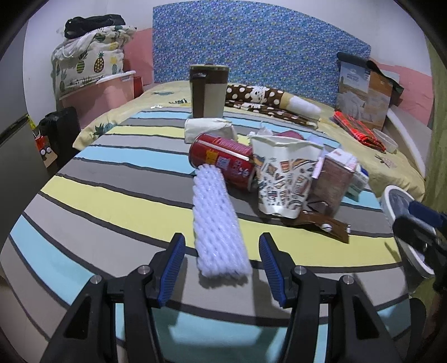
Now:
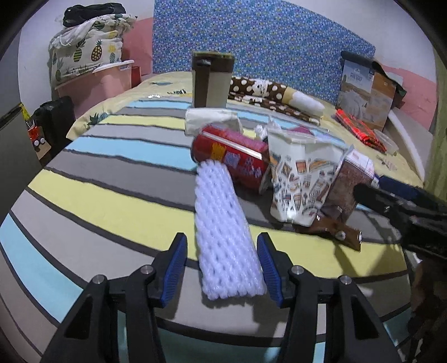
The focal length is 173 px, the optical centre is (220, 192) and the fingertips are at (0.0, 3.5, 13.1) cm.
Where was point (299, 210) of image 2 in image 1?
[284, 205]
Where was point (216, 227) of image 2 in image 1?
[210, 217]
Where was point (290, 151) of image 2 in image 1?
[274, 153]
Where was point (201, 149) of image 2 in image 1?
[197, 155]
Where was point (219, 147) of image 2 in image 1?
[212, 152]
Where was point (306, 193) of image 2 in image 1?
[289, 189]
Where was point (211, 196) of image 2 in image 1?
[206, 192]
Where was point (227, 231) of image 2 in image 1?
[219, 220]
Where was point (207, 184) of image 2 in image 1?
[203, 183]
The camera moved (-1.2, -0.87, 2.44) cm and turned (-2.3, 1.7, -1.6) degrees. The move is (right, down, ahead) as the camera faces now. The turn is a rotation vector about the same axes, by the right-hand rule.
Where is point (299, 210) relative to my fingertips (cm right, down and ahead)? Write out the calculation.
Match in image 1: (284, 205)
Lens distortion: too large to triangulate
Estimated depth ≈ 14.2 cm
Right of the camera ≈ 7.0 cm
Down from the camera ≈ 1.6 cm
From the fingertips = (right, down, depth) − fingertips = (7.0, 1.6, 14.2) − (0.0, 3.5, 13.1) = (7.0, -1.9, 1.1) cm
Between the fingers? no
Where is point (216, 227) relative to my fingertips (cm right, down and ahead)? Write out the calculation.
Match in image 1: (210, 217)
Lens distortion: small
With the camera's turn undone = (210, 217) rotated by (2.3, -1.7, 1.6) degrees = (204, 210)
Parallax in y = 210 − 227 = -17 px
Pixels from centre = 210 − 192 = 18 px
Depth = (focal length × move down − pixels from centre × move ahead) ÷ parallax = (173 × (-0.87) − 18 × 2.44) ÷ (-17) = (-150.51 − 43.92) ÷ (-17) = -194.43 ÷ (-17) = 11.4 cm
Right of the camera = (x − centre x) × depth ÷ focal length = (216 − 220) × 11.4 ÷ 173 = -0.3 cm
Down from the camera = (y − centre y) × depth ÷ focal length = (227 − 192) × 11.4 ÷ 173 = 2.3 cm
From the fingertips = (right, down, depth) − fingertips = (-0.3, 2.3, 11.4) − (0.0, 3.5, 13.1) = (-0.3, -1.2, -1.7) cm
Between the fingers? maybe
